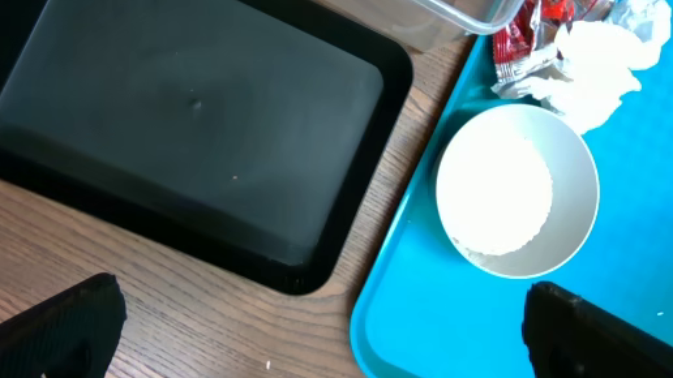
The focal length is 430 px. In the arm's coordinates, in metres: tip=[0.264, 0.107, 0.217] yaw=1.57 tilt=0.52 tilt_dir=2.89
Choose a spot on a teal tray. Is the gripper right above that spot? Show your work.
Teal tray: pixel (655, 267)
Spot straight below the gripper: (281, 206)
Gap right in the image ≈ 0.314 m
Gap up in the image ≈ -0.053 m
Image right, in the arm's axes = (cos(yaw), sin(yaw)) = (cos(1.57), sin(1.57)) = (0.001, 1.000)
Image up, in the arm's axes = (-sin(yaw), cos(yaw)) = (-1.000, 0.001)
Move = gap right · image right + gap up · image up = 0.314 · (0.001, 1.000) + (-0.053) · (-1.000, 0.001) = (0.053, 0.314) m
New position = tip + move = (0.264, 0.107) + (0.053, 0.314) = (0.317, 0.421) m
Length of the move = √(0.053² + 0.314²) = 0.318 m
Lined up (within 0.02 m)? 0.318 ≥ 0.02, so no
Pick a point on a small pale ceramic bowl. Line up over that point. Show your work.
Small pale ceramic bowl: pixel (519, 121)
Spot straight below the gripper: (281, 206)
Gap right in the image ≈ 0.174 m
Gap up in the image ≈ 0.064 m
Image right, in the arm's axes = (cos(yaw), sin(yaw)) = (cos(1.57), sin(1.57)) = (0.001, 1.000)
Image up, in the arm's axes = (-sin(yaw), cos(yaw)) = (-1.000, 0.001)
Move = gap right · image right + gap up · image up = 0.174 · (0.001, 1.000) + 0.064 · (-1.000, 0.001) = (-0.064, 0.174) m
New position = tip + move = (0.264, 0.107) + (-0.064, 0.174) = (0.200, 0.281) m
Length of the move = √((-0.064)² + 0.174²) = 0.185 m
Lined up to begin with (within 0.02 m)? 0.185 ≥ 0.02, so no
